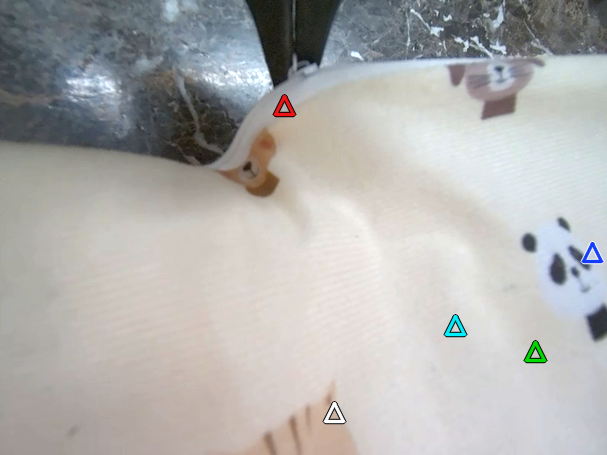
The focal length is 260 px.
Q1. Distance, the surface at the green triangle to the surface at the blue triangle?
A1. As the crow flies, the surface at the green triangle to the surface at the blue triangle is 0.049 meters.

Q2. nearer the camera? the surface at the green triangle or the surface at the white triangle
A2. The surface at the green triangle and the surface at the white triangle differ in depth, and the closer of them is the surface at the white triangle.

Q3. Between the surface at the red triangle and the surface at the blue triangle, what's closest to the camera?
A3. Comparing how far the surface at the red triangle and the surface at the blue triangle are from the camera, the nearer is the surface at the red triangle.

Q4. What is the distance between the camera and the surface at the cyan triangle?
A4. The range from the camera to the surface at the cyan triangle is 0.090 meters.

